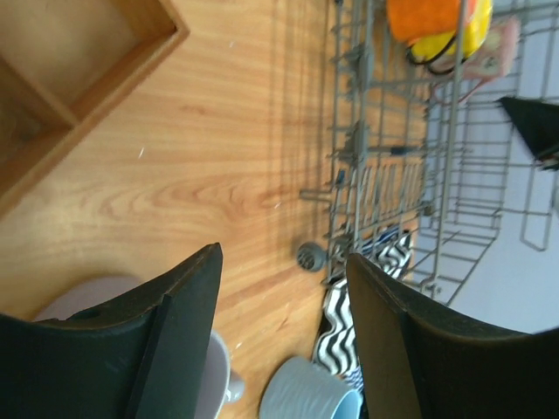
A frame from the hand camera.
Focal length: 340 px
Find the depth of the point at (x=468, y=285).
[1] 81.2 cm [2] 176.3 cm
1
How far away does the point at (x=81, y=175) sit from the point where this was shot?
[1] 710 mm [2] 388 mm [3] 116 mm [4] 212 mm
4
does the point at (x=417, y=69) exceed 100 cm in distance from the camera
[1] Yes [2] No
2
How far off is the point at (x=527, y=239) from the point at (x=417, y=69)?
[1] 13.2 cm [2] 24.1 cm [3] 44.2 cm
3
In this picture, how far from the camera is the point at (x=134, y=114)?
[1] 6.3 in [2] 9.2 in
2
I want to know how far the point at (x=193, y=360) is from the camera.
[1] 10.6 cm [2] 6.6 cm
1
